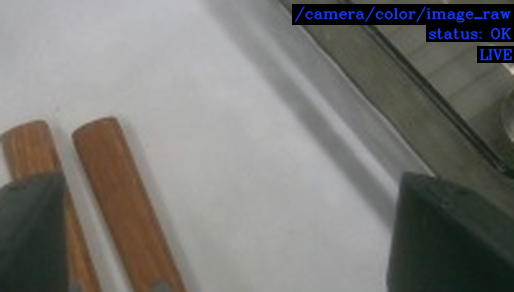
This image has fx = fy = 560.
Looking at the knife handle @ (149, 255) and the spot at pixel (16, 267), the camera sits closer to the spot at pixel (16, 267).
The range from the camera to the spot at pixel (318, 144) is 19.4 centimeters.
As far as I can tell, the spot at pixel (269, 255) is 17.8 centimeters from the camera.
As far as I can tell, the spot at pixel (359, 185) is 18.9 centimeters from the camera.
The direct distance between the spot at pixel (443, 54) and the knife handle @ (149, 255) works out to 10.0 centimeters.
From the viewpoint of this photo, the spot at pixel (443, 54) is 15.8 centimeters away.
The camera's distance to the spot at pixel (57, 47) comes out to 20.3 centimeters.
